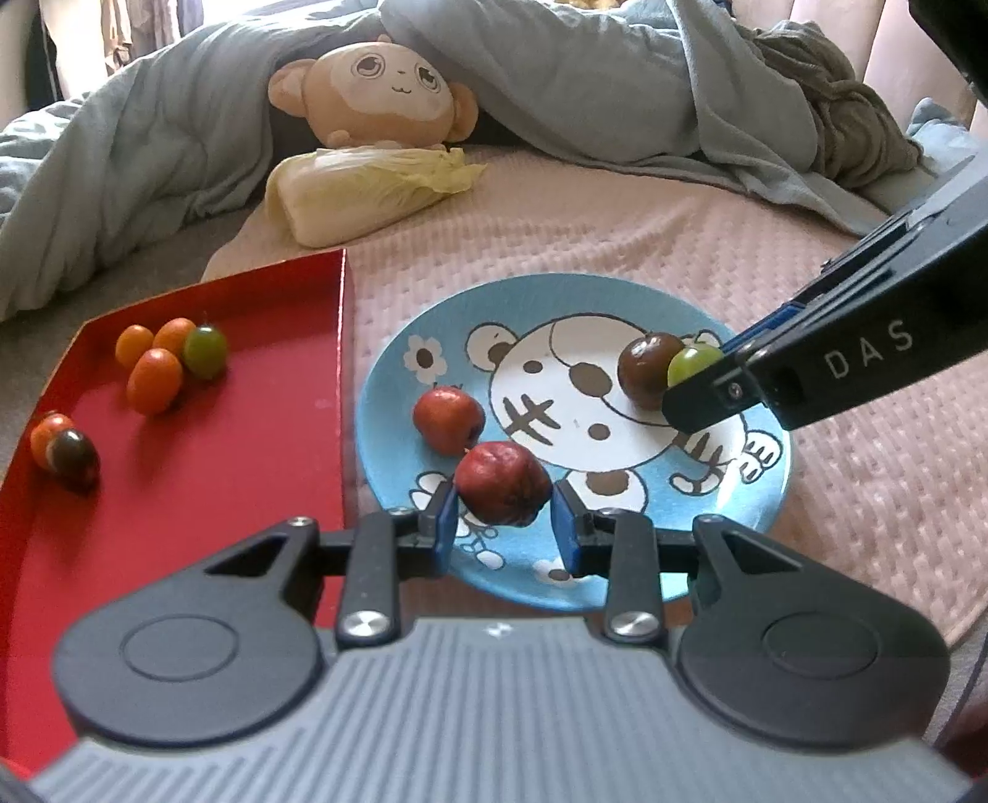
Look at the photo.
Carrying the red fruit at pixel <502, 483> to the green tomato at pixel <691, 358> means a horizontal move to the right in the frame.
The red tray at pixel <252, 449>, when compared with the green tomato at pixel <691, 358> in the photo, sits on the left.
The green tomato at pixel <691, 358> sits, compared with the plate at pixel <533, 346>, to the right in the photo.
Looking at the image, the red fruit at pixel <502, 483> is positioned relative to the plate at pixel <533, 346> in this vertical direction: down.
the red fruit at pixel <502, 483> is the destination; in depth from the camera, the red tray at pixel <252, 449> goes closer
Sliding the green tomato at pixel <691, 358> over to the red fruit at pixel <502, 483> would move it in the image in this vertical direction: down.
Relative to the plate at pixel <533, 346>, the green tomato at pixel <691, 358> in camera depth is closer.
